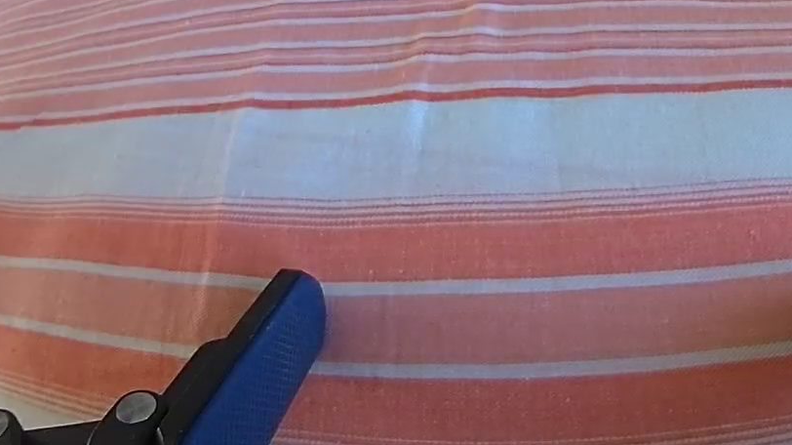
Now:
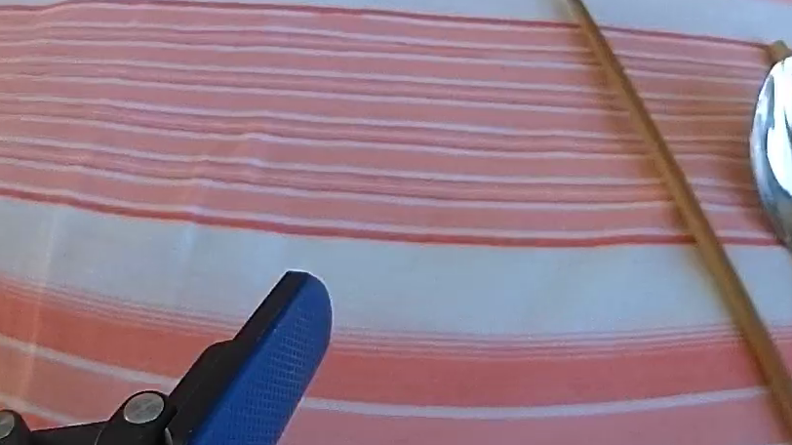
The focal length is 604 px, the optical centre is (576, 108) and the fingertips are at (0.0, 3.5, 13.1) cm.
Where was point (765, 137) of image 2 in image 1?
out of view
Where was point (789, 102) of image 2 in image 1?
out of view
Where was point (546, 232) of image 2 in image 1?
out of view
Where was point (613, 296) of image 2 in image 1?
out of view
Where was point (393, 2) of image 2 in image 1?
out of view
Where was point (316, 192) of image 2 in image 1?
[569, 52]
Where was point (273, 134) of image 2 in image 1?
[504, 3]
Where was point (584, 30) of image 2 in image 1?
out of view
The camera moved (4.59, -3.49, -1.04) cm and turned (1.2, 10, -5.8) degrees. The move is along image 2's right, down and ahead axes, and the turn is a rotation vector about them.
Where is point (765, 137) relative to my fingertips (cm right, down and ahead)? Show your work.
Match in image 1: out of view, so can't triangulate
Depth by eye ~ 18.1 cm
Right of the camera = (x - centre x) * depth / focal length = (765 - 576) * 18.1 / 604 = 5.7 cm
Down from the camera = (y - centre y) * depth / focal length = (137 - 108) * 18.1 / 604 = 0.9 cm
Offset = (right, down, depth) - fingertips = (5.7, 0.9, 18.1) - (0.0, 3.5, 13.1) = (5.7, -2.6, 5.0) cm
Between the fingers? no
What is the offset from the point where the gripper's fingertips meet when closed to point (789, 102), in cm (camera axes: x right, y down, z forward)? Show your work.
Match in image 1: out of view, so can't triangulate
Depth by eye ~ 18.4 cm
Right of the camera ~ 6.8 cm
Down from the camera ~ -0.2 cm
Offset = (right, down, depth) - fingertips = (6.8, -0.2, 18.4) - (0.0, 3.5, 13.1) = (6.8, -3.7, 5.3) cm
Between the fingers? no
